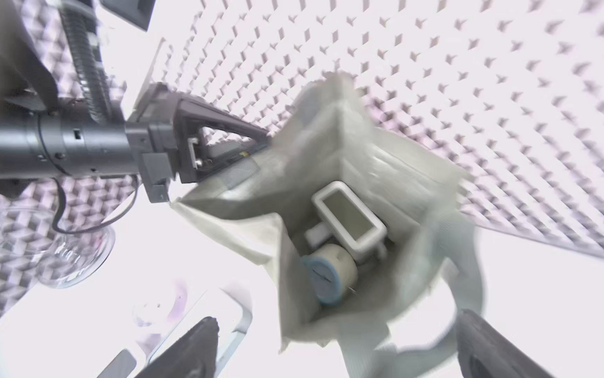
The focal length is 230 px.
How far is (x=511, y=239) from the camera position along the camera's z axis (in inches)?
18.25

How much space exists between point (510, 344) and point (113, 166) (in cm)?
26.8

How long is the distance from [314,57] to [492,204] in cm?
42.0

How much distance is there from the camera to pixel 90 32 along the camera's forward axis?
167 millimetres

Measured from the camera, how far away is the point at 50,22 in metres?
0.510

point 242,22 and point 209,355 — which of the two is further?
point 242,22

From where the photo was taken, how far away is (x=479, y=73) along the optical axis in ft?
1.020

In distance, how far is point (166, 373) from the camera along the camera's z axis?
0.238 ft

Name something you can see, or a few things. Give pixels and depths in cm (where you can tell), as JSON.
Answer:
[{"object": "strap handle", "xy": [387, 338]}, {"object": "blue round clock", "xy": [323, 274], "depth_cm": 36.4}, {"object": "white digital clock", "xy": [349, 217]}]

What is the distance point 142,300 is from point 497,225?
730mm

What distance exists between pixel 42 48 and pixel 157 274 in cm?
50.2

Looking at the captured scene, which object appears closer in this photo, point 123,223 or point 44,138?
point 44,138

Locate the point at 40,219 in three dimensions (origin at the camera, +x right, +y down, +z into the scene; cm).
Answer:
(-59.9, 6.5, 56.1)

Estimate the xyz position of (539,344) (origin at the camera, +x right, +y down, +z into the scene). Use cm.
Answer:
(37.6, 22.9, 35.4)

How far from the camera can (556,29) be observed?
25.3 cm

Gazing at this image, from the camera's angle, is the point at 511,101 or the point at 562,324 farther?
the point at 562,324

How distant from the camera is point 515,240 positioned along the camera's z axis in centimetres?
46.2

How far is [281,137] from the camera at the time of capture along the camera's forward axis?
0.976 ft
